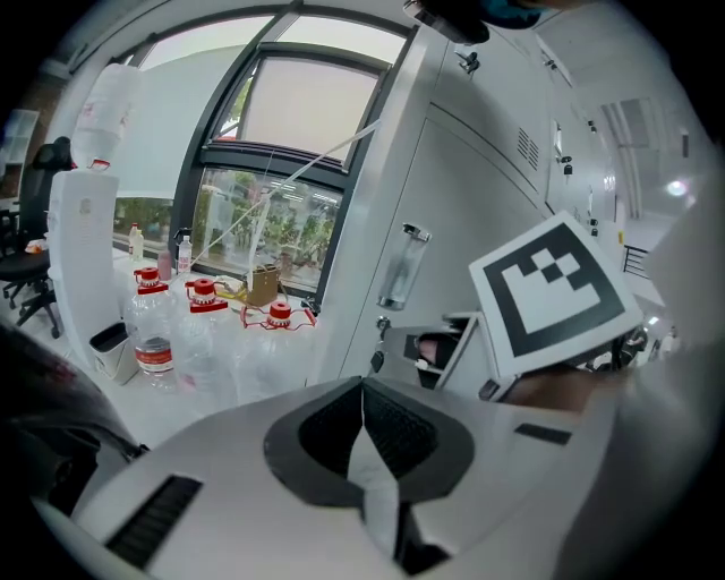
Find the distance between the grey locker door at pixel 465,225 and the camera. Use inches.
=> 8.0 in
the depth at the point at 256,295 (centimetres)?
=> 64.2 cm
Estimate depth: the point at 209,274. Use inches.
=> 30.1 in
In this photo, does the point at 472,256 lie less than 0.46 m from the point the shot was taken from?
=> yes
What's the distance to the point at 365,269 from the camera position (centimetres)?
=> 20.0 cm
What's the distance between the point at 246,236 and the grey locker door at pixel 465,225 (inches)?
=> 39.7 in
